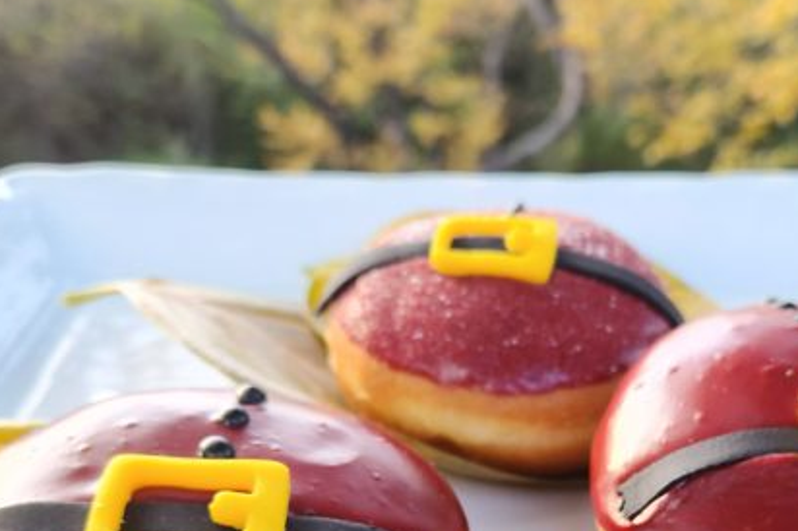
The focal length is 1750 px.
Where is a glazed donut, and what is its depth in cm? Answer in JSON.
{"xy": [494, 334], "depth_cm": 36.6}
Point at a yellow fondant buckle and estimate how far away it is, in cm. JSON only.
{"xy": [227, 506], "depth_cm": 26.7}
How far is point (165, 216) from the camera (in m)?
0.501
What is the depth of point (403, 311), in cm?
37.6
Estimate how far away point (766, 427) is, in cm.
29.8
